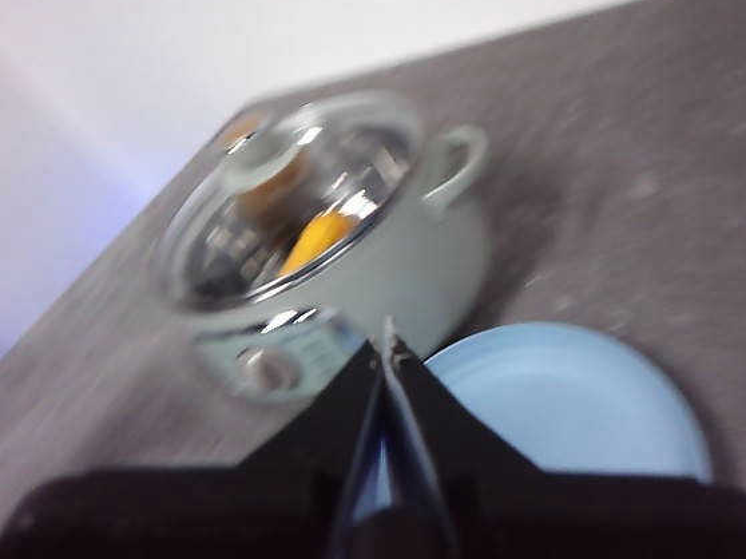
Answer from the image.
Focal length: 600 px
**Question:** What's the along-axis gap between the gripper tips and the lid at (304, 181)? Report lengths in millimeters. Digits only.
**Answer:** 415

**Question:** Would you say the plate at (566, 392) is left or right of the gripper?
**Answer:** right

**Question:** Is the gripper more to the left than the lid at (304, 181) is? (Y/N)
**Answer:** N

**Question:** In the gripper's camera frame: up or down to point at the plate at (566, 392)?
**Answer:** down

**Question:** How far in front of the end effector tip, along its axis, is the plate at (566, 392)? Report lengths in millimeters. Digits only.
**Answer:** 195

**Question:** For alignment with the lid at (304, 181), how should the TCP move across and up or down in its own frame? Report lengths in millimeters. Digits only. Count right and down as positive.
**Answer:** (-73, 79)

